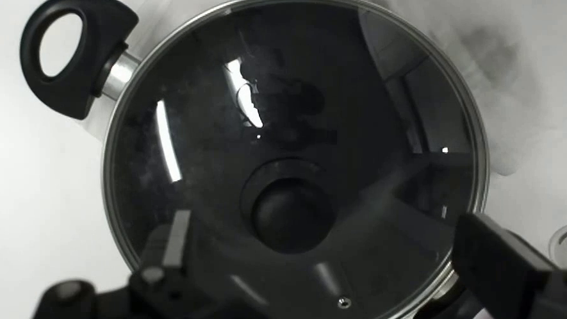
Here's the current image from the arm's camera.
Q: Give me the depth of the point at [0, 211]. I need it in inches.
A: 16.6 in
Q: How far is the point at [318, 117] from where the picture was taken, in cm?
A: 28.8 cm
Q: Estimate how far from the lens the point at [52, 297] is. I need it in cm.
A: 9.8 cm
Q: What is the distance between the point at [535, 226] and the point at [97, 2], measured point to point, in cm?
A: 40.0 cm
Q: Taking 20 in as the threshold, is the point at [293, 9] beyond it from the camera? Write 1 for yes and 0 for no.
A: 0
